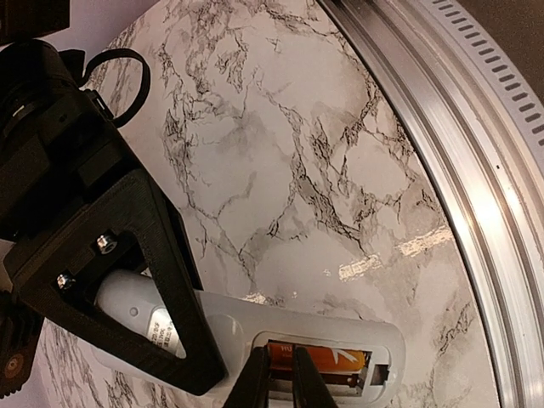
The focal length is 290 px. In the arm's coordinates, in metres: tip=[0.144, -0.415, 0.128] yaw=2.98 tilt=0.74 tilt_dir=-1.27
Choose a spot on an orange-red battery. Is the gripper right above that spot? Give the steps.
Orange-red battery: pixel (329, 360)
Spot straight below the gripper: (283, 356)
Error right in the image: about 0.014 m
Error up in the image: about -0.005 m
Image right, in the arm's axes = (cos(yaw), sin(yaw)) = (cos(2.98), sin(2.98)) = (-0.987, 0.161)
Image up, in the arm's axes = (-sin(yaw), cos(yaw)) = (-0.161, -0.987)
Move = error right * image right + error up * image up = 0.014 * (-0.987, 0.161) + (-0.005) * (-0.161, -0.987) = (-0.013, 0.007) m
Goal = tip + move = (0.144, -0.415) + (-0.013, 0.007) = (0.131, -0.408) m
Distance to move = sqrt((-0.013)^2 + 0.007^2) = 0.015 m
Lined up (within 0.02 m)? 0.015 < 0.02, so yes
